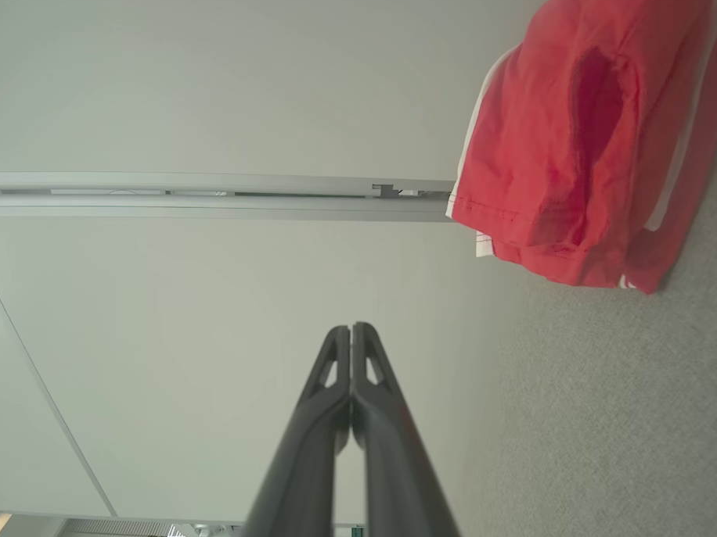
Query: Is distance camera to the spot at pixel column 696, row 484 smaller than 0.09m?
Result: Nope.
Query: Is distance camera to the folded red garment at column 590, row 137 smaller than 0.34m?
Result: Yep.
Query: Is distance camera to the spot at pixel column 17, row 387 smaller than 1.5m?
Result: Yep.
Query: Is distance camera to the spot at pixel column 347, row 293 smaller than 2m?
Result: Yep.
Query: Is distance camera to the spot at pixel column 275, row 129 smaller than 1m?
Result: Yep.
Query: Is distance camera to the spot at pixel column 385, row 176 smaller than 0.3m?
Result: Nope.
